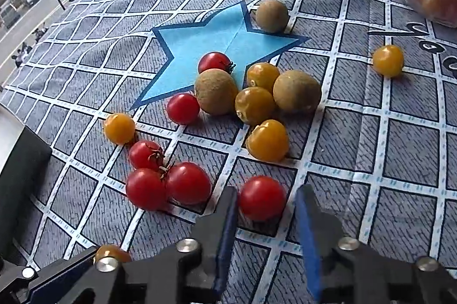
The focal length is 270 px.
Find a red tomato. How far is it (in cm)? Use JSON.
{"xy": [261, 197], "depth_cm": 11.4}
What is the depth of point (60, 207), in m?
0.139
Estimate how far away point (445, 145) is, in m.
0.131
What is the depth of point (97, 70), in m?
0.209
